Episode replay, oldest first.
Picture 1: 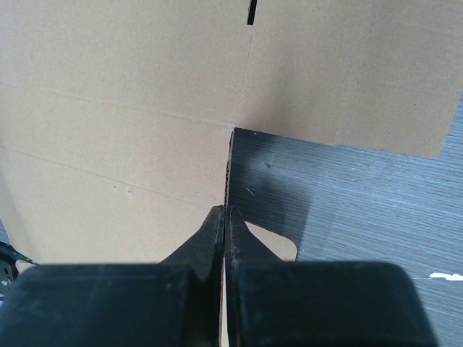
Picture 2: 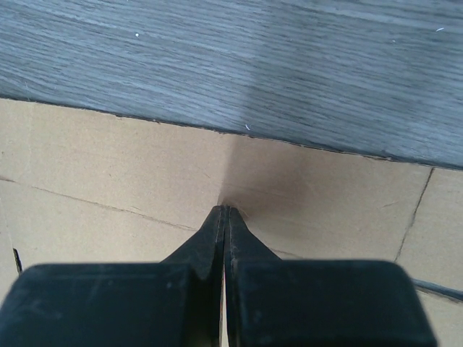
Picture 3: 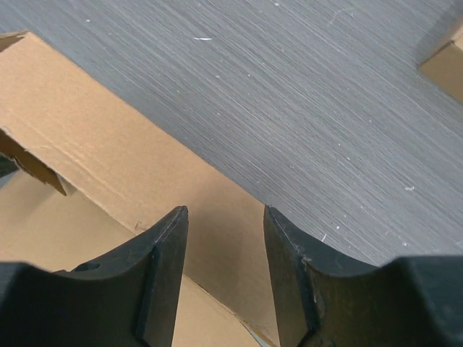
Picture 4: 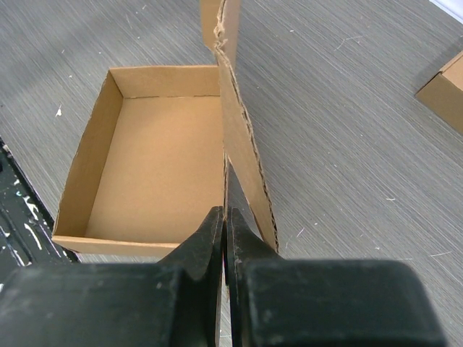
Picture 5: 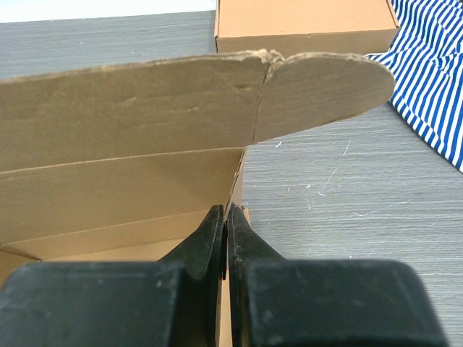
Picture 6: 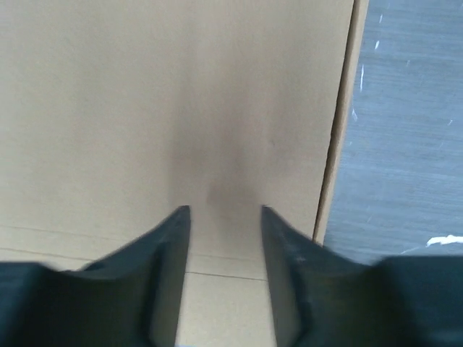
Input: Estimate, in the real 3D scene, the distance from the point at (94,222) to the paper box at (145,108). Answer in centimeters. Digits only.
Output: 9.7
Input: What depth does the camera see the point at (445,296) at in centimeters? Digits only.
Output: 3.2
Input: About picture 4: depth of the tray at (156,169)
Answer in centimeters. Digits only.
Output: 41.2
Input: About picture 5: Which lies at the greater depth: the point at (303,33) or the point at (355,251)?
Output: point at (303,33)
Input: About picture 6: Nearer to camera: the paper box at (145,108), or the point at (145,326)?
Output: point at (145,326)
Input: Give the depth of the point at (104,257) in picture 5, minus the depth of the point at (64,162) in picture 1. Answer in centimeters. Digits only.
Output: 7.1
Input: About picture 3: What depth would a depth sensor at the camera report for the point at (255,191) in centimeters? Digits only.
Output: 35.4
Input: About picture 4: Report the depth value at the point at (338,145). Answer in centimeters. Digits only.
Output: 42.3
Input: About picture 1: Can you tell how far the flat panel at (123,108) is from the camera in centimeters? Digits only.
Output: 22.2
